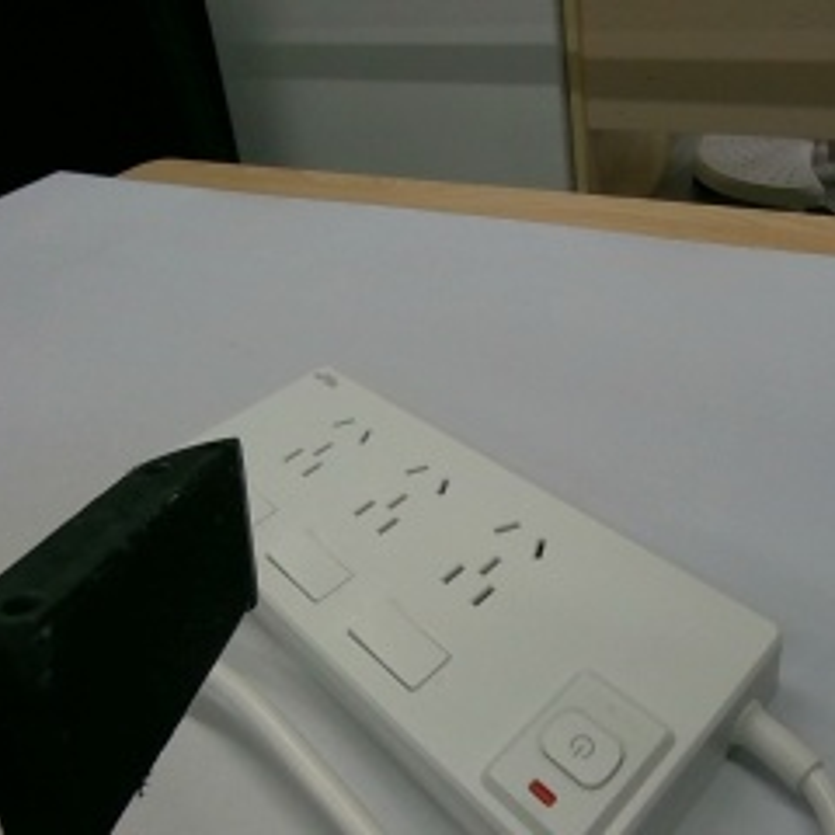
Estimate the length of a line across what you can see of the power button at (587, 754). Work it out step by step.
Actual size: about 1.8 cm
Opposite edges: (550, 722), (611, 774)
Size in pixels = sqrt((611 - 550)^2 + (774 - 722)^2) = 80 px
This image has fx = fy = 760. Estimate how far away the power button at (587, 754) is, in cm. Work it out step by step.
Depth = focal length * actual size / size in pixels = 760 * 1.8 / 80 = 17.1 cm
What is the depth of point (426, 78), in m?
1.507
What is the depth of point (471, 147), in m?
1.566
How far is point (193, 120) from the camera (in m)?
1.606
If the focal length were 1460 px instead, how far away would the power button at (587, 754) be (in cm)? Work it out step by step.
Depth = focal length * actual size / size in pixels = 1460 * 1.8 / 80 = 32.9 cm
